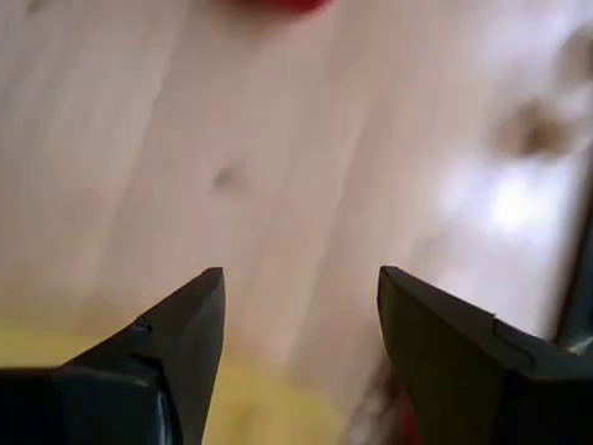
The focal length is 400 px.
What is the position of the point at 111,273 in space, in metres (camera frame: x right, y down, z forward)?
(-0.100, 0.028, 0.207)

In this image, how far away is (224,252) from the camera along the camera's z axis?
9.74 inches

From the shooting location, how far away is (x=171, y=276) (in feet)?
0.746

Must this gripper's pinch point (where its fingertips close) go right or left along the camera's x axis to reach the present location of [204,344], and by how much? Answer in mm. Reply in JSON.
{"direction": "left", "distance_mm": 19}

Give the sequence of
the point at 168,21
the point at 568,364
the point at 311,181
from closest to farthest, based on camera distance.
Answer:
the point at 568,364 < the point at 168,21 < the point at 311,181

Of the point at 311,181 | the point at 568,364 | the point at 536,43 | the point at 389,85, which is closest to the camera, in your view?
the point at 568,364

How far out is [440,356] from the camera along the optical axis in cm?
7.3

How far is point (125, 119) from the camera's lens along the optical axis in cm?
20.5

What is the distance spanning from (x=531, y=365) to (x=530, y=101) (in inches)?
19.08

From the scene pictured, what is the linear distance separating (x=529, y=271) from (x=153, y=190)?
17.90 inches

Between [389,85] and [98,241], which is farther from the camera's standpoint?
[389,85]

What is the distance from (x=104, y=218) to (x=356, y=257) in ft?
0.624

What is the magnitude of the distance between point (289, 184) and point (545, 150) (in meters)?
0.375

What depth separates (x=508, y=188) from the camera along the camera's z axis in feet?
1.476

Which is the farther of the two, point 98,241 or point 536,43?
point 536,43

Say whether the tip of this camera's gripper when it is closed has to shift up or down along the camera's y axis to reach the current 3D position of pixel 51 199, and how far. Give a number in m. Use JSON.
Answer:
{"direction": "up", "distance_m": 0.030}

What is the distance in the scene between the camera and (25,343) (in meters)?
0.183

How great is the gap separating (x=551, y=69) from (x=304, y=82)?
0.372 m

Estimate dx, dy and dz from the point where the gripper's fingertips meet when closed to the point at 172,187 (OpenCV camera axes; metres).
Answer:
(-0.072, -0.039, 0.114)

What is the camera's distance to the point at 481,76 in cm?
40.3

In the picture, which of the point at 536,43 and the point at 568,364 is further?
the point at 536,43

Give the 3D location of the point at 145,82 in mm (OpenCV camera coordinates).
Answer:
(-82, -76, 209)

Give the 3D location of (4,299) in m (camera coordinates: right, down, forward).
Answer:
(-0.139, 0.037, 0.177)

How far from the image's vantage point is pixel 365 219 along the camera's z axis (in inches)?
12.63

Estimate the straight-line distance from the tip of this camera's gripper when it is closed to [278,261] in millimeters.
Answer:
164

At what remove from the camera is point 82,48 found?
0.189 m

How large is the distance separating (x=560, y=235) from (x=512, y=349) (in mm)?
553
